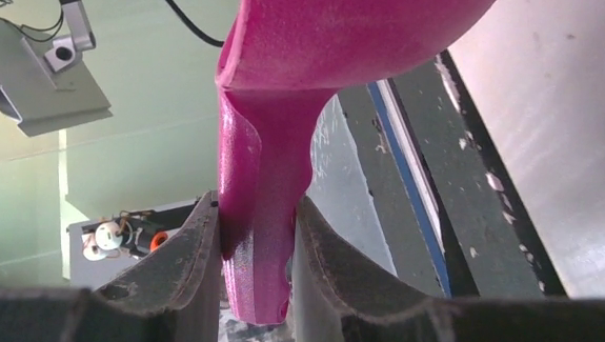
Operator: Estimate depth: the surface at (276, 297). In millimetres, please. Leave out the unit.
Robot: 151
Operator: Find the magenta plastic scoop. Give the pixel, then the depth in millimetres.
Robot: (267, 160), 109 millimetres
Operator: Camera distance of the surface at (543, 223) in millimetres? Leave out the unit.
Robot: 121
